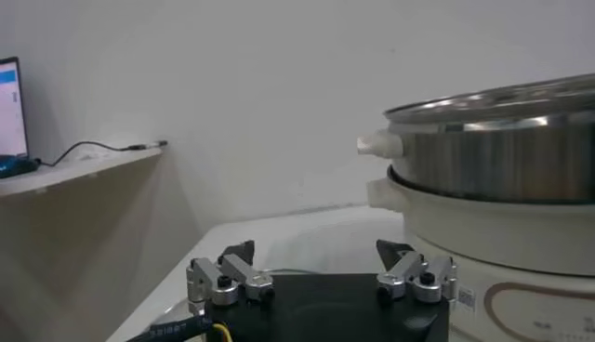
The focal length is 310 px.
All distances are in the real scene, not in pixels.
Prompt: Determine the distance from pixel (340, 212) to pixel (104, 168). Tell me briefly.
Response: Pixel (340, 212) and pixel (104, 168) sit about 483 mm from each other.

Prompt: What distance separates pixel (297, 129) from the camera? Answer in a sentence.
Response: Seen from the camera, pixel (297, 129) lies at a depth of 705 mm.

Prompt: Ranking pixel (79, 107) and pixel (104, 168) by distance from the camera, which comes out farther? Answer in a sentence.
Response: In terms of distance to the camera, between pixel (79, 107) and pixel (104, 168) the larger belongs to pixel (79, 107).

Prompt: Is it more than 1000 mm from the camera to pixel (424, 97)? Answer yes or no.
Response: No.

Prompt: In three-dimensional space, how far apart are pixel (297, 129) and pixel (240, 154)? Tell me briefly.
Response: Pixel (297, 129) and pixel (240, 154) sit about 152 mm from each other.

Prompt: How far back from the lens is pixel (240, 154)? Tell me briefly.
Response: Pixel (240, 154) sits 736 mm from the camera.

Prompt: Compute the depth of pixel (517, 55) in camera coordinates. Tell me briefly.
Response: Along the camera's viewing axis, pixel (517, 55) is 622 mm out.

